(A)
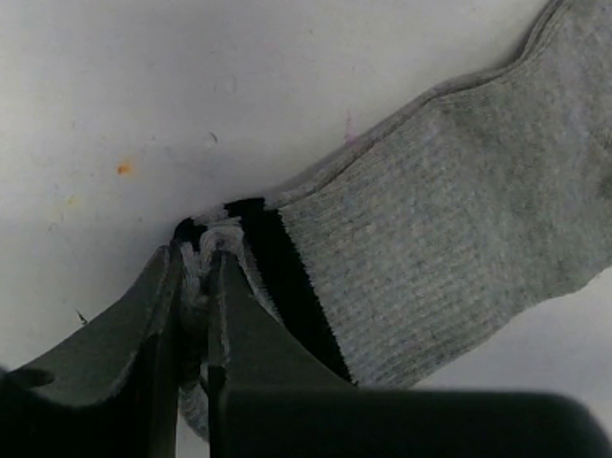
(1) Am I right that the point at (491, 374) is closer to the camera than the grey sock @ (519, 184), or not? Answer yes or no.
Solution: no
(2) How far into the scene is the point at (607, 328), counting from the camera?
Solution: Its depth is about 24.1 cm.
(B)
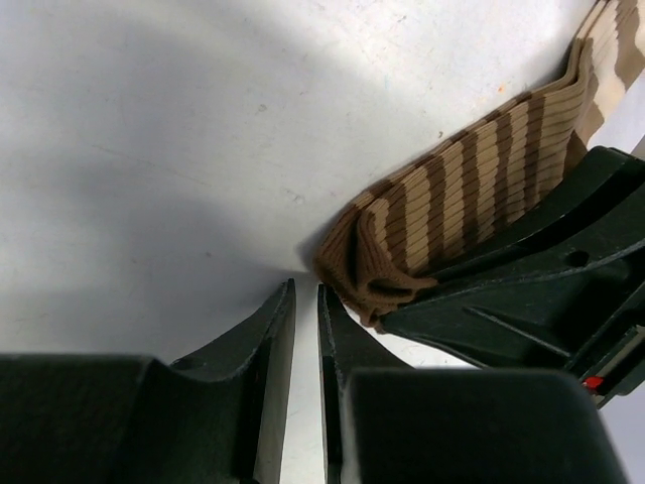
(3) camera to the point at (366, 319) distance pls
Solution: Its depth is about 16.8 cm.
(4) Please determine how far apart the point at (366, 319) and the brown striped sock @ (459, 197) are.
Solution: Roughly 7.2 cm.
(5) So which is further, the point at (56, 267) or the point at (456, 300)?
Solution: Farther: the point at (456, 300)
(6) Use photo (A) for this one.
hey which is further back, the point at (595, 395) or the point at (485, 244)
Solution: I think the point at (595, 395).
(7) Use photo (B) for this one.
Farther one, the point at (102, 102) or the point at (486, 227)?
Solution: My answer is the point at (486, 227).
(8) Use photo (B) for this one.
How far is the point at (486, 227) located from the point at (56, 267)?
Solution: I'd say 19.1 cm.
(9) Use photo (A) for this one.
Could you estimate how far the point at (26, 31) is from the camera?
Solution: Maybe 12.0 cm.
